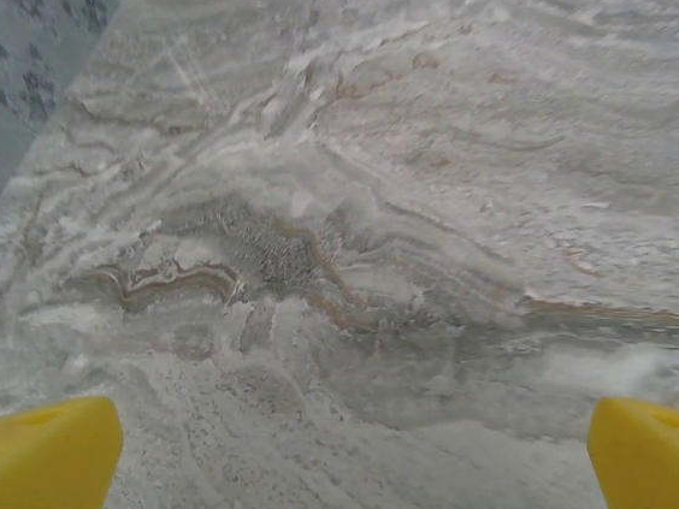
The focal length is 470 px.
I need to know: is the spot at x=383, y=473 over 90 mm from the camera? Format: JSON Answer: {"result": true}
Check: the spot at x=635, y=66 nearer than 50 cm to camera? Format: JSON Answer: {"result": true}
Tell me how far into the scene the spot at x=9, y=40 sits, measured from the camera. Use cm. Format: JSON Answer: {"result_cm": 35.0}
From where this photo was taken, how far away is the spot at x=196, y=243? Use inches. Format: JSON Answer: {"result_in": 8.6}
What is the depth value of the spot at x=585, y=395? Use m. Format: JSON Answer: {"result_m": 0.150}
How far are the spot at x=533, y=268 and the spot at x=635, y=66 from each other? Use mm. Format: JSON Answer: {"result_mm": 125}
